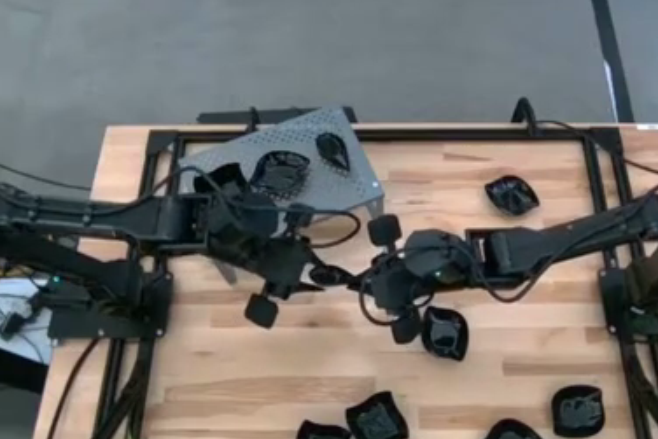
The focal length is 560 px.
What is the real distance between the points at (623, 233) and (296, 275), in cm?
41.5
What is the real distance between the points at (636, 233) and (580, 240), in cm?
6.4
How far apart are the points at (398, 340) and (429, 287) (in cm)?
9.6
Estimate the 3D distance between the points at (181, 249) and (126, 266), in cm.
26.4
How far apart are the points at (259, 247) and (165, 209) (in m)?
0.134
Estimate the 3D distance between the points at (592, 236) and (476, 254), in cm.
14.4
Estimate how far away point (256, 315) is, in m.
0.783
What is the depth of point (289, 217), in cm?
81.8
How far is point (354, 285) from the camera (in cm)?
85.5
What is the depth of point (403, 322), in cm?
80.7
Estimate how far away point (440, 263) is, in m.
0.690
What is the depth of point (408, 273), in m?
0.773
